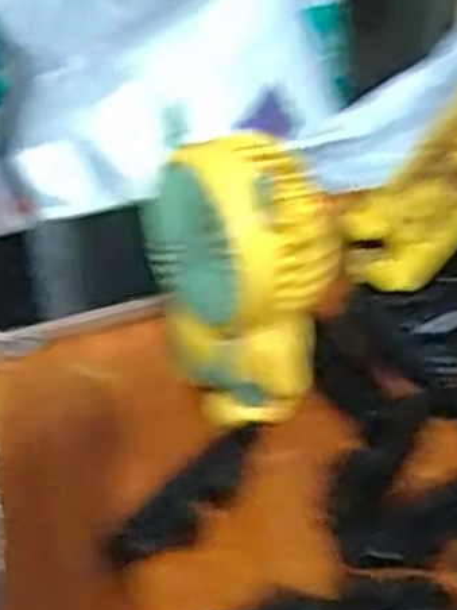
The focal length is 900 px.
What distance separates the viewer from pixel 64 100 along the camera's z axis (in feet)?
2.487

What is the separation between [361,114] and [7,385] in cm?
39.8

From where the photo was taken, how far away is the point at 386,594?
0.291 m

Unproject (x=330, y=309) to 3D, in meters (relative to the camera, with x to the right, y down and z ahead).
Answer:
(0.044, 0.003, 0.410)

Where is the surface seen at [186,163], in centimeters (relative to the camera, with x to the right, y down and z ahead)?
(-1.5, -4.7, 31.1)

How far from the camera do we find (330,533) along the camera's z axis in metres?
0.315

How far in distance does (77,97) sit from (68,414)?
0.460 meters

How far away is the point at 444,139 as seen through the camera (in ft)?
1.368

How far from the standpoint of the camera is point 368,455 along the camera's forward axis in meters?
0.340

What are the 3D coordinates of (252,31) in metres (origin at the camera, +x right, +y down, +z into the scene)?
(0.020, -0.257, 0.898)

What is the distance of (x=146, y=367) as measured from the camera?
0.381m

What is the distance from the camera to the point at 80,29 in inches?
39.90

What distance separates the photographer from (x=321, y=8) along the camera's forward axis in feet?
3.233

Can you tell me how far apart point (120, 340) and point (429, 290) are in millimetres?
133

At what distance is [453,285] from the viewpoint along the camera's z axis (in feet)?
1.317
